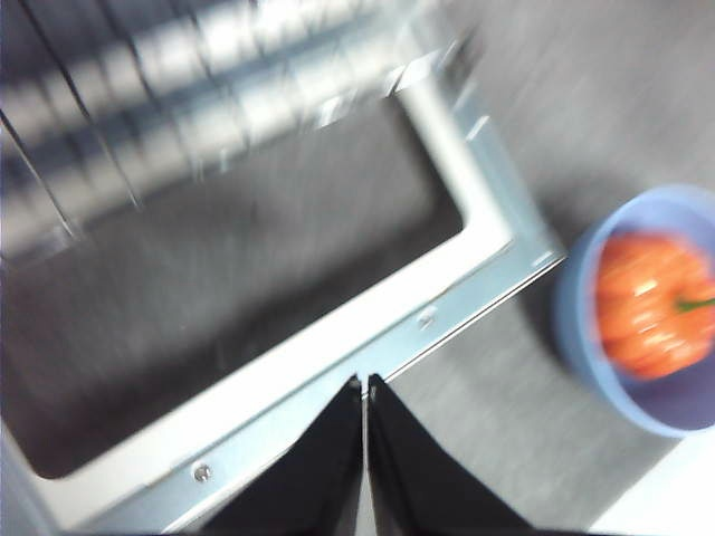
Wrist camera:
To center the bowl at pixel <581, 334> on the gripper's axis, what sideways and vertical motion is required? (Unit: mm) In the gripper's own frame, pointing the fingers straight at the bowl at pixel <581, 334> calls for a shift of 113 millimeters right and 56 millimeters down.
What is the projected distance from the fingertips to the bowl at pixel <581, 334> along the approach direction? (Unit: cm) In the pointing direction, the distance still to close between the jaws and the bowl at pixel <581, 334> is 13.5 centimeters.
